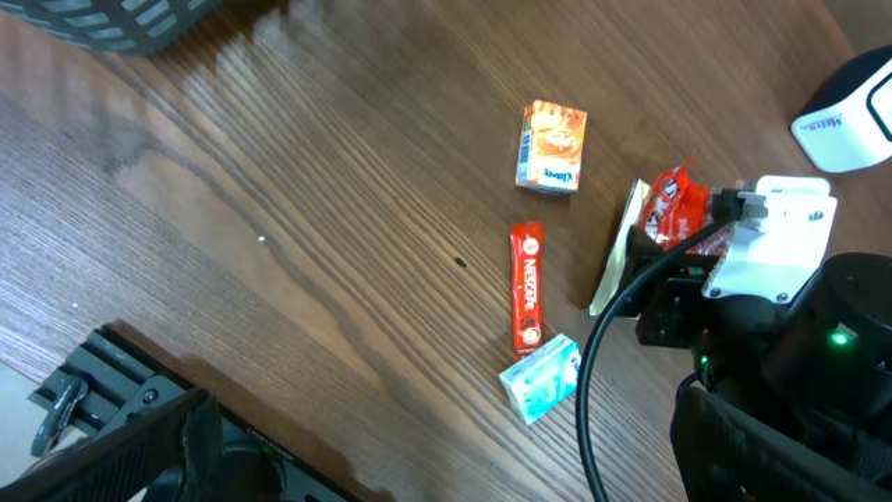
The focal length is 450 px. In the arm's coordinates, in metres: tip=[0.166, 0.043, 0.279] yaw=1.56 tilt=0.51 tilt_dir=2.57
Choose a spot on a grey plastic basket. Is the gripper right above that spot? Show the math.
Grey plastic basket: at (128, 27)
Where the gripper would land: (344, 281)
Offset right in the picture ≈ -0.132 m
Offset up in the picture ≈ 0.162 m
Picture right, in the arm's axes = (cos(yaw), sin(yaw)) = (cos(1.56), sin(1.56)) = (0.011, 1.000)
Picture up, in the arm's axes = (-sin(yaw), cos(yaw)) = (-1.000, 0.011)
Move = offset right × picture right + offset up × picture up = -0.132 × (0.011, 1.000) + 0.162 × (-1.000, 0.011) = (-0.163, -0.130) m
Target = tip + move = (0.166, 0.043) + (-0.163, -0.130) = (0.003, -0.087) m
Length of the move = √((-0.163)² + (-0.130)²) = 0.208 m
Lined up (within 0.02 m)? 0.208 ≥ 0.02, so no
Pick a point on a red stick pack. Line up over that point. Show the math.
Red stick pack: at (527, 232)
Where the gripper would land: (344, 281)
Offset right in the picture ≈ 0.163 m
Offset up in the picture ≈ 0.043 m
Picture right, in the arm's axes = (cos(yaw), sin(yaw)) = (cos(1.56), sin(1.56)) = (0.011, 1.000)
Picture up, in the arm's axes = (-sin(yaw), cos(yaw)) = (-1.000, 0.011)
Move = offset right × picture right + offset up × picture up = 0.163 × (0.011, 1.000) + 0.043 × (-1.000, 0.011) = (-0.041, 0.163) m
Target = tip + move = (0.166, 0.043) + (-0.041, 0.163) = (0.125, 0.206) m
Length of the move = √((-0.041)² + 0.163²) = 0.168 m
Lined up already (within 0.02 m)? 0.168 ≥ 0.02, so no
